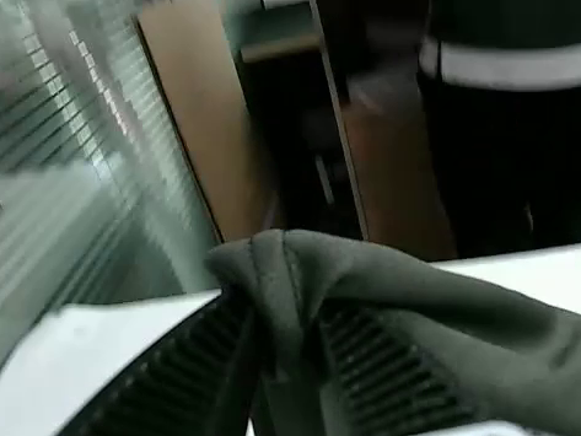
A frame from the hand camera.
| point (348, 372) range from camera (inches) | 3.8 |
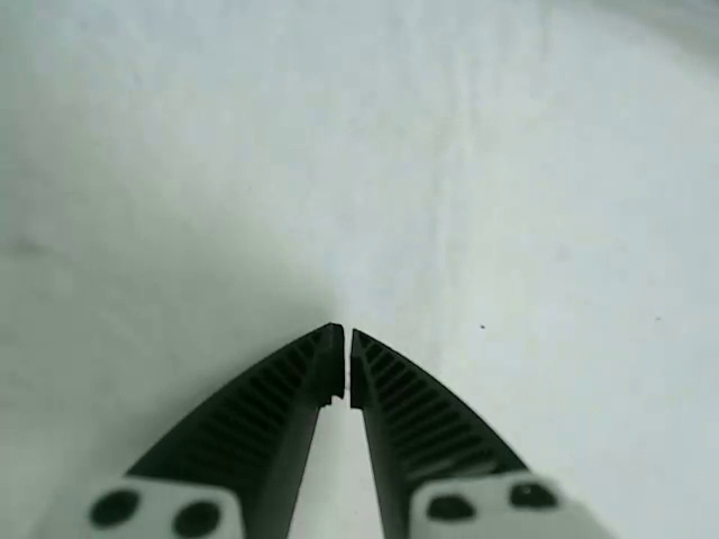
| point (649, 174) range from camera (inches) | 5.7 |
